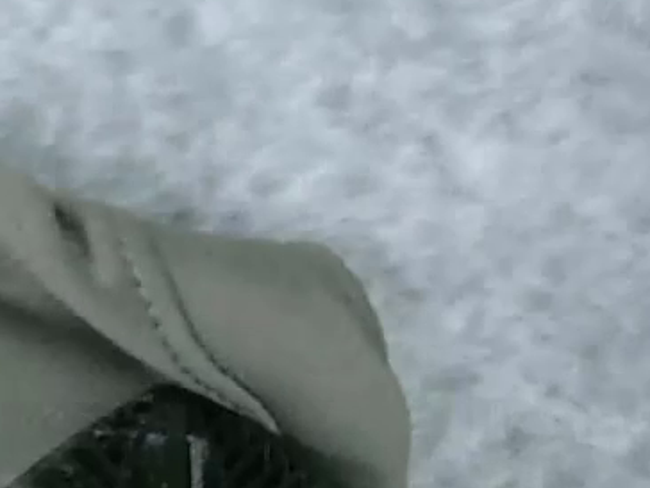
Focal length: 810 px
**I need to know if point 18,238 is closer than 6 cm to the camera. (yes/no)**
No.

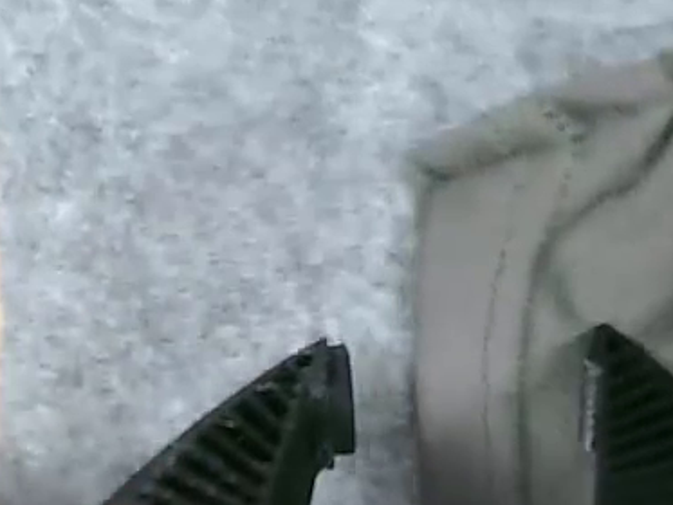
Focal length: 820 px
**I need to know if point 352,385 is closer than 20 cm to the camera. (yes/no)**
Yes.

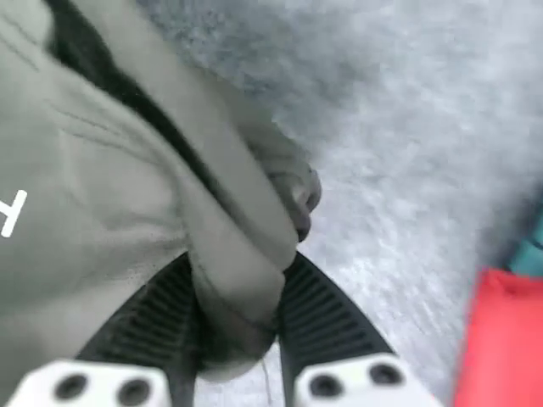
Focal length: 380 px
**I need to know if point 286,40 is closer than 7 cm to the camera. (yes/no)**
No.

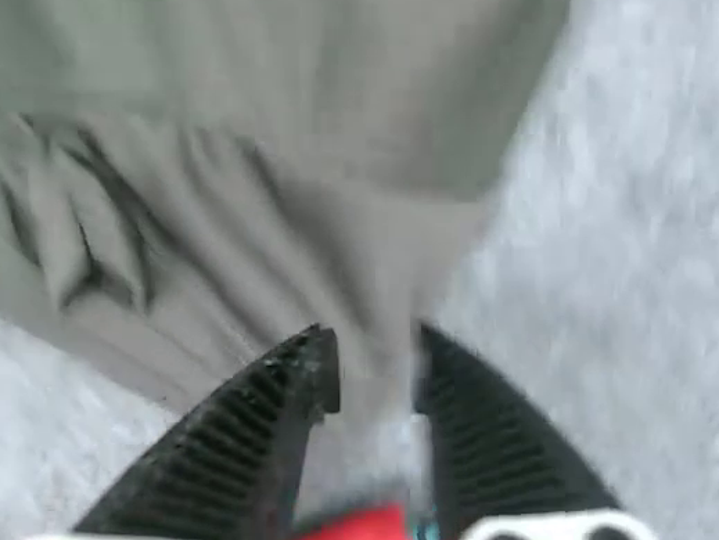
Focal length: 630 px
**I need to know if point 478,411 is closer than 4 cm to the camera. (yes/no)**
No.

